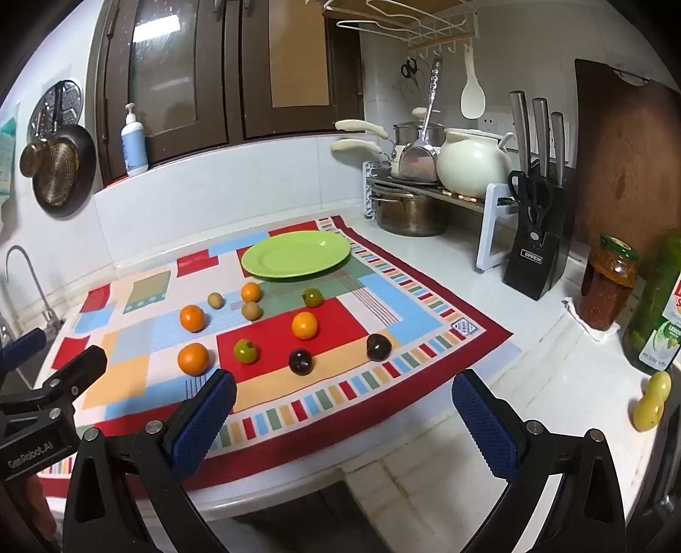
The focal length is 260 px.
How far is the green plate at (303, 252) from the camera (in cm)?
52.5
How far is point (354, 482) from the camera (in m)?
0.172
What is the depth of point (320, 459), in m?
0.191
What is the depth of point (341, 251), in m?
0.511
